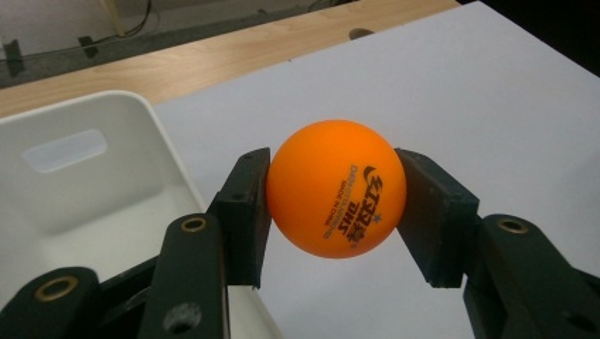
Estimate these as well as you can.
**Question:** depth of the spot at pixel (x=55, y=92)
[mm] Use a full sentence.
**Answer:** The range from the camera to the spot at pixel (x=55, y=92) is 314mm.

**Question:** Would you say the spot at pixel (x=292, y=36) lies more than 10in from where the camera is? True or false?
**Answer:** true

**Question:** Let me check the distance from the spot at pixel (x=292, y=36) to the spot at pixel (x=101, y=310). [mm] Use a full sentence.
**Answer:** distance from the spot at pixel (x=292, y=36) to the spot at pixel (x=101, y=310) is roughly 430mm

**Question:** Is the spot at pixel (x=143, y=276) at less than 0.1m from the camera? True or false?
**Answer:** true

